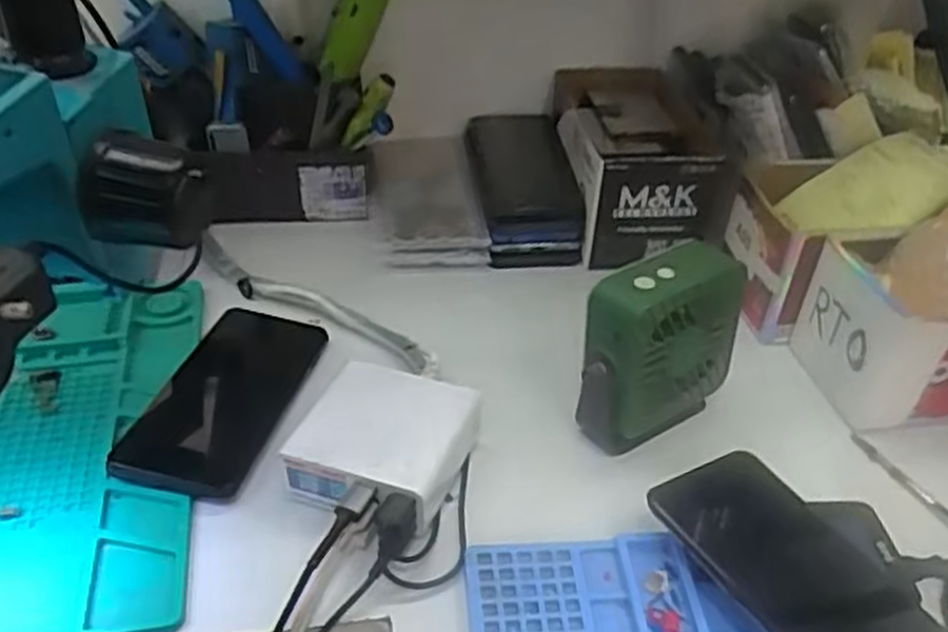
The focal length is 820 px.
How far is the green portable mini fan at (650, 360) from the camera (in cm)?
49.3
